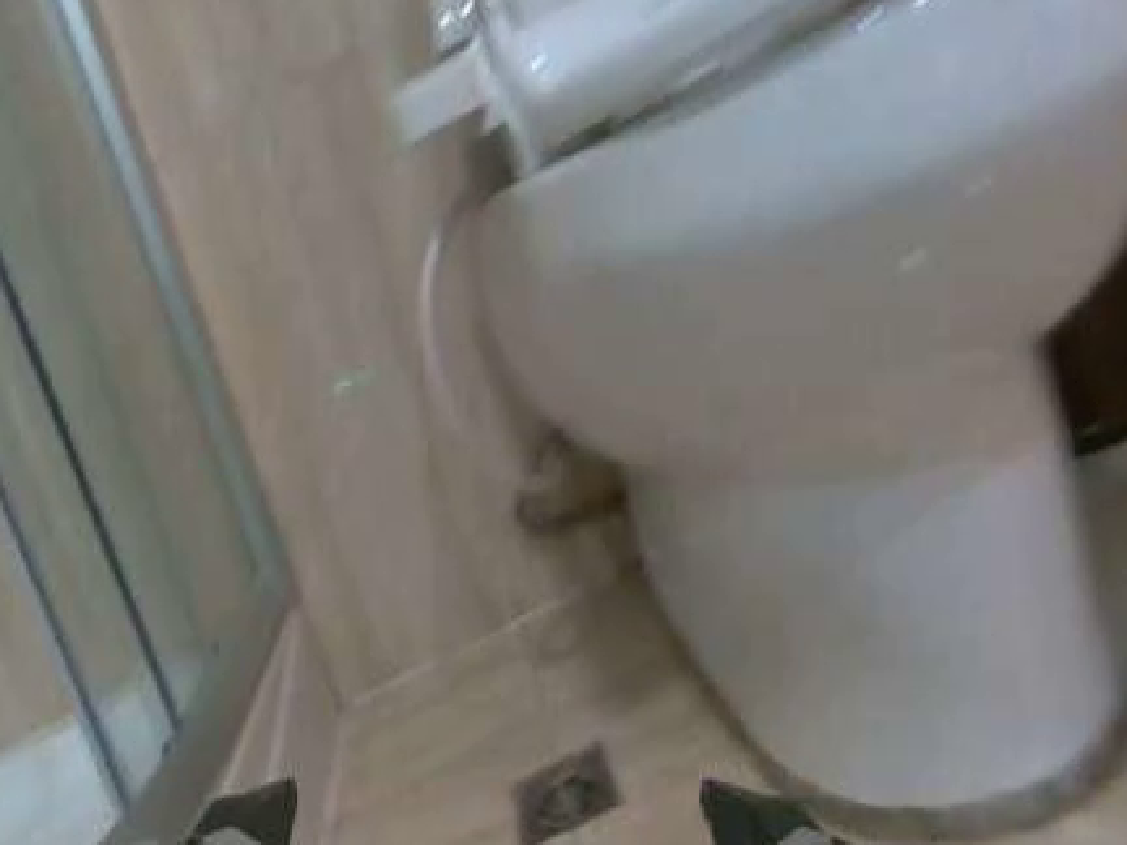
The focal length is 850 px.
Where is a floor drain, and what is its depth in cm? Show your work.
Position in the image: (556, 799)
Edge pixels: (517, 817), (611, 773)
Apparent size = √((611 - 517)² + (817 - 773)²) = 104 px
True size ≈ 9.8 cm
Depth = focal length · true size / apparent size = 850 · 9.8 / 104 = 80.1 cm
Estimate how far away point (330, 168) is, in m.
1.054
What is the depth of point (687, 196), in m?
0.486
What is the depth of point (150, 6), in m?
1.022
